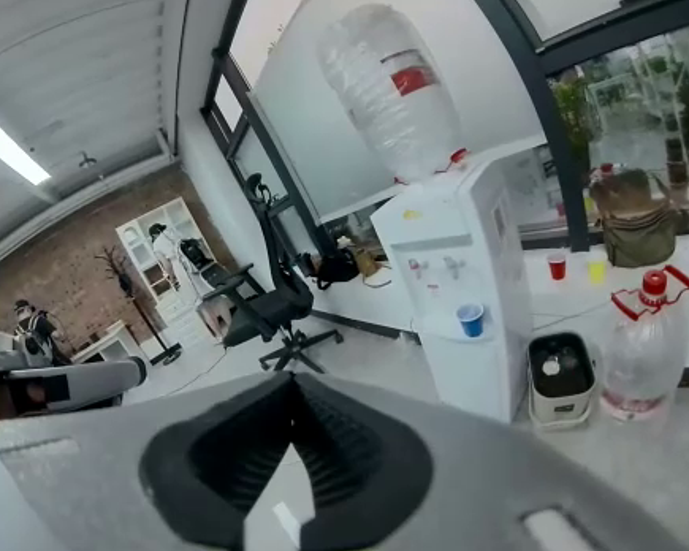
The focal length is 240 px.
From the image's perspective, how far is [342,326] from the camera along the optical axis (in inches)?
74.28

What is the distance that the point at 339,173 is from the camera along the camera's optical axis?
1.55m

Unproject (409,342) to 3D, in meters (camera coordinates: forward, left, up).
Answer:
(1.392, -0.380, -0.386)

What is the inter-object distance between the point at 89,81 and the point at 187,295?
259.5 cm

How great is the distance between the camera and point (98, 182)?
77.68 inches

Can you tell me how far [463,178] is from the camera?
52.3 centimetres

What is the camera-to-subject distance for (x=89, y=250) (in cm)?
206.4

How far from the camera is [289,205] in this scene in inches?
81.19

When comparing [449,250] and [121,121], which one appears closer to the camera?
[449,250]

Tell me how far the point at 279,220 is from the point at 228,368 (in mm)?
1688

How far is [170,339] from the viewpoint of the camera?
2656 millimetres

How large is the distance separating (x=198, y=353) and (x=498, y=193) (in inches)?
120.96

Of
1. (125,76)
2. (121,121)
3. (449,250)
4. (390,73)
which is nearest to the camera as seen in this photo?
(390,73)

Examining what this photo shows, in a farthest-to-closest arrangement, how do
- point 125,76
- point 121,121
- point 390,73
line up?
point 121,121, point 125,76, point 390,73

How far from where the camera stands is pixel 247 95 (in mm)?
1590

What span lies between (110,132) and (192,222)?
1.62 metres

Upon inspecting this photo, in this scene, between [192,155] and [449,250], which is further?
[192,155]

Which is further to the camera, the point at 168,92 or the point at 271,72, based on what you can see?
the point at 168,92

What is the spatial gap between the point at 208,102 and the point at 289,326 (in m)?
2.66

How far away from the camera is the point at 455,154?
563 millimetres

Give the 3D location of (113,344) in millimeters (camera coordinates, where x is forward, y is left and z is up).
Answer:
(2044, 2769, -937)

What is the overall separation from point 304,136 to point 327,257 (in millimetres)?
910

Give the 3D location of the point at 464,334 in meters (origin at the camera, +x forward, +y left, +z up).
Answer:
(0.678, -0.348, -0.170)
